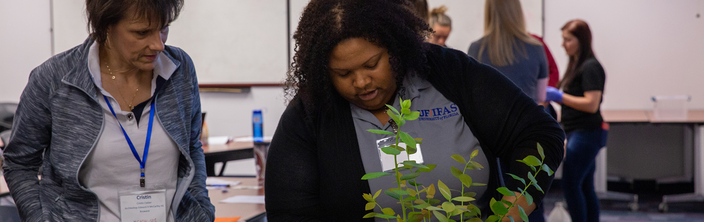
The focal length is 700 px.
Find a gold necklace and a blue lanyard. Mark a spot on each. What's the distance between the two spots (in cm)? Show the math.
Gold necklace: pixel (121, 92), depth ≈ 162.1 cm
Blue lanyard: pixel (129, 141), depth ≈ 157.5 cm
Gap in the image plane ≈ 11.6 cm
Depth gap = 162.1 - 157.5 = 4.6 cm
Distance = √(gap in the image plane² + depth gap²) = √(11.6² + 4.6²) = 12.5 cm
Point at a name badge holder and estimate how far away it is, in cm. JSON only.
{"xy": [400, 157], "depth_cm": 143.1}
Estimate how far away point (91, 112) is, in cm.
154.1
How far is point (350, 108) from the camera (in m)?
1.468
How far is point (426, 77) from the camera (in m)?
1.475
